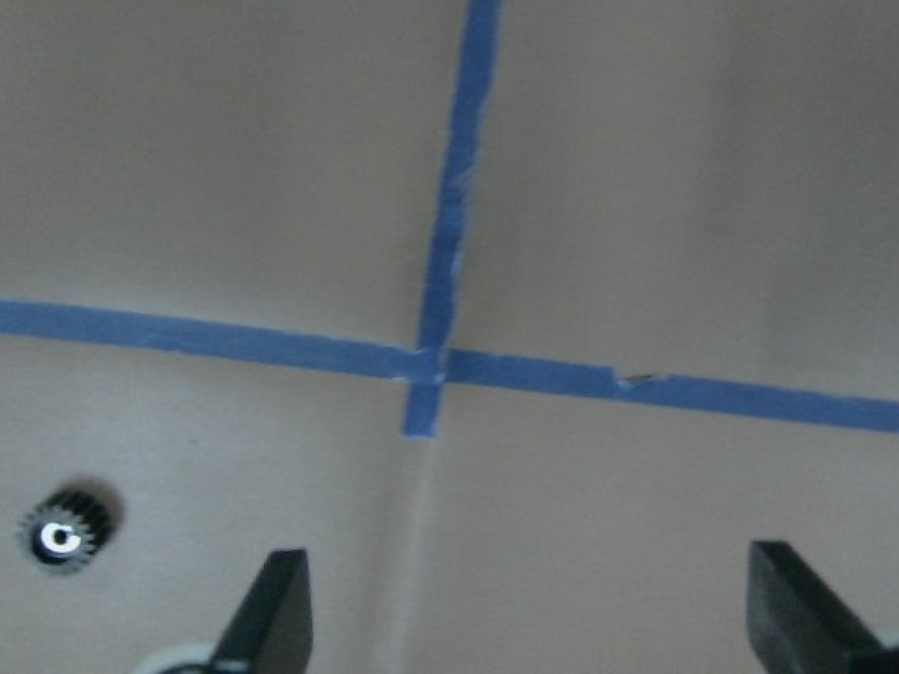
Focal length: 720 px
Sideways move to line up with the gear at pixel (65, 530), please. -> Left by 0.129 m
Compute the depth of the gear at pixel (65, 530) in camera coordinates. -> 0.208 m
